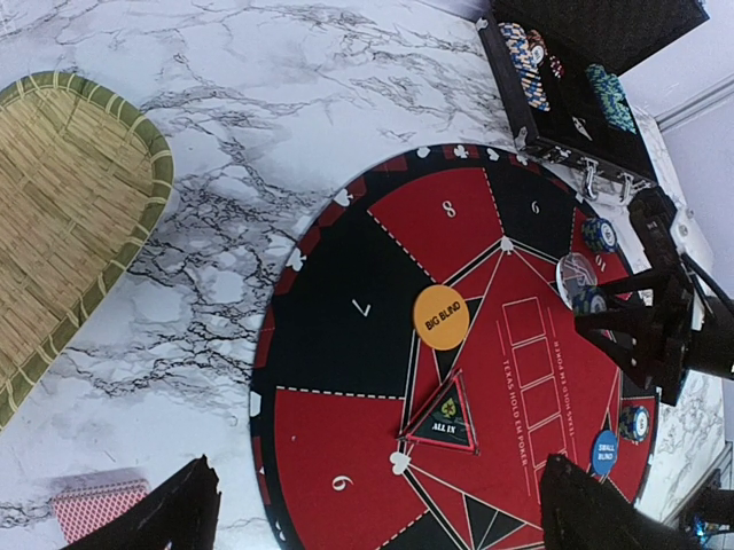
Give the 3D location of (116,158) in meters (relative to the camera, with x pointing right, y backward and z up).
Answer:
(-0.163, -0.199, 0.079)

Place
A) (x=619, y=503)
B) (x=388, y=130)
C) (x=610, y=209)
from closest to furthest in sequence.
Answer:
(x=619, y=503) < (x=388, y=130) < (x=610, y=209)

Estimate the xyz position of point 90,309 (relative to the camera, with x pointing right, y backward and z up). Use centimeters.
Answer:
(-14.6, -16.3, -1.4)

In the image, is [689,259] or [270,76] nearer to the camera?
[689,259]

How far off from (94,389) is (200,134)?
184 millimetres

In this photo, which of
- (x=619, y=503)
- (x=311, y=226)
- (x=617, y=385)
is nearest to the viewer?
(x=619, y=503)

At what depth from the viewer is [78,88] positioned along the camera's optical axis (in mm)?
181

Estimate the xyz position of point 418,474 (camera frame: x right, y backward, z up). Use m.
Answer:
(0.031, -0.249, -0.135)

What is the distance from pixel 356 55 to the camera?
31.8cm

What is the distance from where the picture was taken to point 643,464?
36.0 centimetres

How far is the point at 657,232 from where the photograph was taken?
19.4 centimetres

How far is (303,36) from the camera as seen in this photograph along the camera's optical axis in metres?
0.300

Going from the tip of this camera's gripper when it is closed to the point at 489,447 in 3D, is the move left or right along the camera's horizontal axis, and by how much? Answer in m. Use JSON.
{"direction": "right", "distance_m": 0.089}

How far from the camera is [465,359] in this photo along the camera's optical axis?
286 mm

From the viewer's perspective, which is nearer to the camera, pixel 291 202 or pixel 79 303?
pixel 79 303

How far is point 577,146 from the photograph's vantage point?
0.385 m

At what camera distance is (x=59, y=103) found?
0.180 metres

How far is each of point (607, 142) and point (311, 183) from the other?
1.407 ft

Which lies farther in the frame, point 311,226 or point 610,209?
point 610,209

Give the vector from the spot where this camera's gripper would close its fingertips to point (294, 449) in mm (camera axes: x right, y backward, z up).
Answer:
(-50, -129, -50)

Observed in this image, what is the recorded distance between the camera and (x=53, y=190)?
187 millimetres

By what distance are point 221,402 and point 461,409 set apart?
0.547 ft

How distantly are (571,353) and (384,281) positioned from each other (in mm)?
206

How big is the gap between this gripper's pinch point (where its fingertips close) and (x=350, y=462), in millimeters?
155

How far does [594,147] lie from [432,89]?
0.830ft

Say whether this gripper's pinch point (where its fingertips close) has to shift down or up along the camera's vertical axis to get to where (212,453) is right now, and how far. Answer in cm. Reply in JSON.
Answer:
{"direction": "down", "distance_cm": 4.9}

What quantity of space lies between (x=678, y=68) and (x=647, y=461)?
0.680 meters
